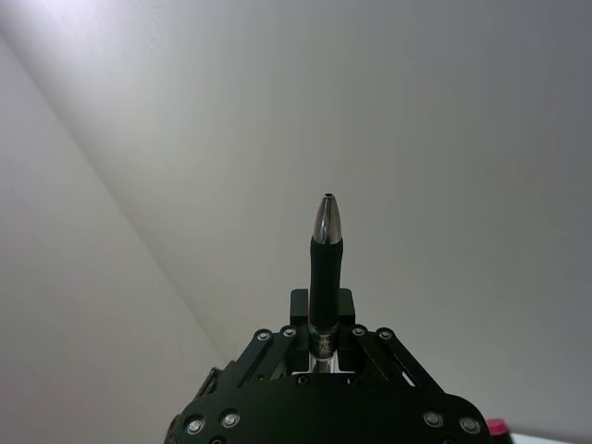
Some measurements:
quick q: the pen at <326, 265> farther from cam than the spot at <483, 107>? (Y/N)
N

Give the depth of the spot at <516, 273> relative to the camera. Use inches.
Roughly 11.8 in

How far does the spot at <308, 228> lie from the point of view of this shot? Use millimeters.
Roughly 458 mm

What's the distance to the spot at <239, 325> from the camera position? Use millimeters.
Roughly 760 mm

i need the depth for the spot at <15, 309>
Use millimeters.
Roughly 723 mm

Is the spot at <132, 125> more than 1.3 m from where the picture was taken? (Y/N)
N

